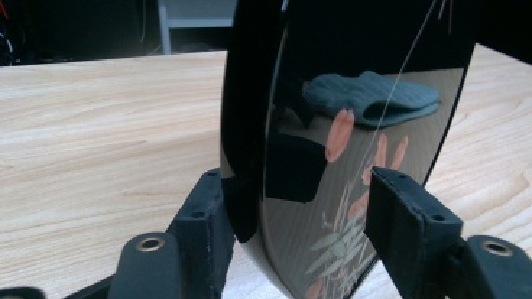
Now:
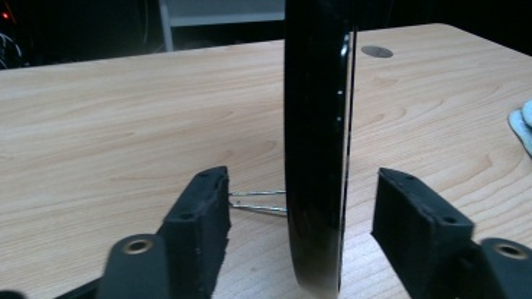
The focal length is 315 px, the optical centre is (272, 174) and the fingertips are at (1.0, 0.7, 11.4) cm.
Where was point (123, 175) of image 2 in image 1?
[136, 189]
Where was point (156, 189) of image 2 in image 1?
[174, 207]
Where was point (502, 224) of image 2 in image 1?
out of view
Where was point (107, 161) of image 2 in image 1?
[118, 172]
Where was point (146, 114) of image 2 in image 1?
[159, 121]
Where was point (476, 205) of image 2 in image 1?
[521, 230]
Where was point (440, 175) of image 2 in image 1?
[478, 196]
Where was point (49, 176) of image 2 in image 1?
[53, 189]
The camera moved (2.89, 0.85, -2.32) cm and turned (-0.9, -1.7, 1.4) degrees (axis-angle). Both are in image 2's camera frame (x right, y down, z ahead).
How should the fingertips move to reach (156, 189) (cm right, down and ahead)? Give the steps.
Same point in image 1: (174, 207)
Lens distortion: small
Corrected for the turn = (174, 207) rotated by (0.9, 1.7, -1.4) degrees = (185, 204)
Parallax in x = 185 - 156 = 29 px
Pixels from centre = 185 - 272 = -87 px
Depth = (focal length × move right - pixels from centre × move ahead) / parallax = (315 × 2.89 - (-87) × (-2.32)) / 29 = (910.35 - 201.84) / 29 = 708.51 / 29 = 24.4 cm
Right of the camera = (x - centre x) × depth / focal length = (156 - 272) × 24.4 / 315 = -9.0 cm
Down from the camera = (y - centre y) × depth / focal length = (189 - 174) × 24.4 / 315 = 1.2 cm
From the fingertips = (right, down, depth) - fingertips = (-9.0, 1.2, 24.4) - (1.0, 0.7, 11.4) = (-10.0, 0.5, 13.0) cm
Between the fingers? no
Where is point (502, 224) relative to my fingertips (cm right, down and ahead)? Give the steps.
Same point in image 1: out of view, so can't triangulate
Depth by eye ≈ 23.5 cm
Right of the camera ≈ 17.4 cm
Down from the camera ≈ 3.8 cm
From the fingertips = (right, down, depth) - fingertips = (17.4, 3.8, 23.5) - (1.0, 0.7, 11.4) = (16.4, 3.1, 12.1) cm
Between the fingers? no
